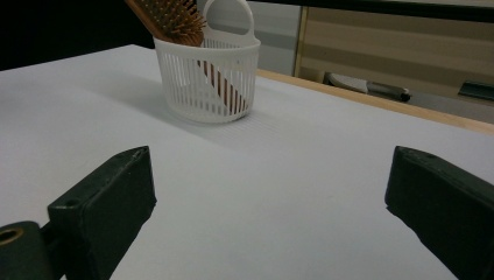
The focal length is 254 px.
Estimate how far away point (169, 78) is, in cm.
31.3
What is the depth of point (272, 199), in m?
0.22
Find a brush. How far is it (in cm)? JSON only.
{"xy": [169, 18], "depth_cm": 30.2}
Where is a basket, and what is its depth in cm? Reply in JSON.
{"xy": [206, 78], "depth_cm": 28.7}
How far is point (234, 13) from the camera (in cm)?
157.7
